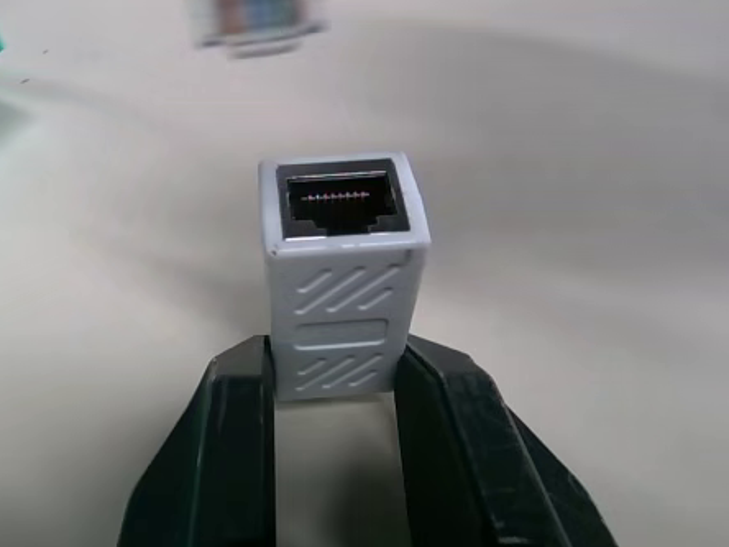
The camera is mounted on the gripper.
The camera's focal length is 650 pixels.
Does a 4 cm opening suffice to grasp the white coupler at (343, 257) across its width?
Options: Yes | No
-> Yes
